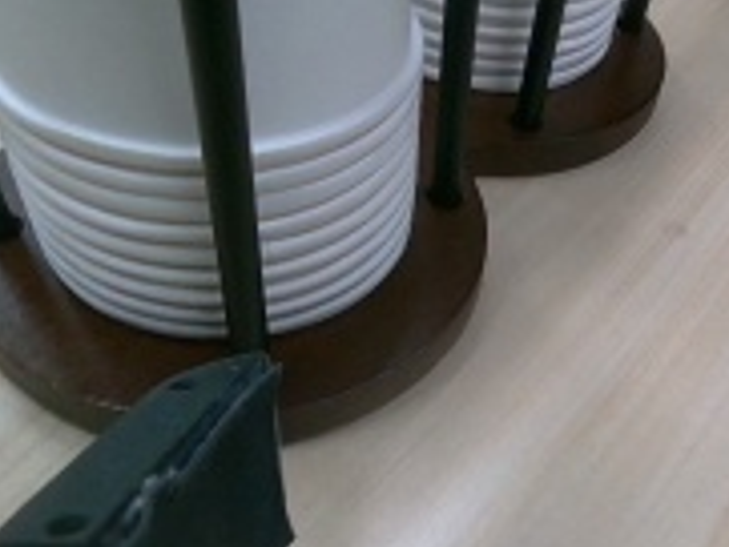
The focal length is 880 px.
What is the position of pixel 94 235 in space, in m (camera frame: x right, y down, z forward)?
(-0.044, -0.006, 0.159)

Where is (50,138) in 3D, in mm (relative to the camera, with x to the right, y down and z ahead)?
(-47, -20, 147)

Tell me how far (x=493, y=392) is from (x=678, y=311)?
0.05m

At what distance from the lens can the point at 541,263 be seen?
8.06 inches

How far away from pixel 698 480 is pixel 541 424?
0.109 feet

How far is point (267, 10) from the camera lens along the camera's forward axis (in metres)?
0.13

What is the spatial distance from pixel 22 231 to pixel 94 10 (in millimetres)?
73

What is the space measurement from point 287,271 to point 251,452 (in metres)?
0.07

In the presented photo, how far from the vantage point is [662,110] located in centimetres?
25.2

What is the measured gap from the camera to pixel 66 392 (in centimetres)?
16.4

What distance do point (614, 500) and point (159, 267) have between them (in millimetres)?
93

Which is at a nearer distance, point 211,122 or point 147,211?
point 211,122

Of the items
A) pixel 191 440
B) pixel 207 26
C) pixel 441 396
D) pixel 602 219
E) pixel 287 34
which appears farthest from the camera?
pixel 602 219

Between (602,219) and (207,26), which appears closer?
(207,26)

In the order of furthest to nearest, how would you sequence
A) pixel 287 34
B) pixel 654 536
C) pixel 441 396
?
1. pixel 441 396
2. pixel 654 536
3. pixel 287 34

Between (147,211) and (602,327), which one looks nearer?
(147,211)

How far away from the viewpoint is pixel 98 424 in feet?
0.54

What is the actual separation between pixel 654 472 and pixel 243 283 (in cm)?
8.6

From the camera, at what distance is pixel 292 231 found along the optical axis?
154mm

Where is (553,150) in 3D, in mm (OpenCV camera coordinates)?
(49, -31, 222)

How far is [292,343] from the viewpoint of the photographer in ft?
0.56

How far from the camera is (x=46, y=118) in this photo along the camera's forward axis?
5.76 inches

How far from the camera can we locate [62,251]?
0.17m
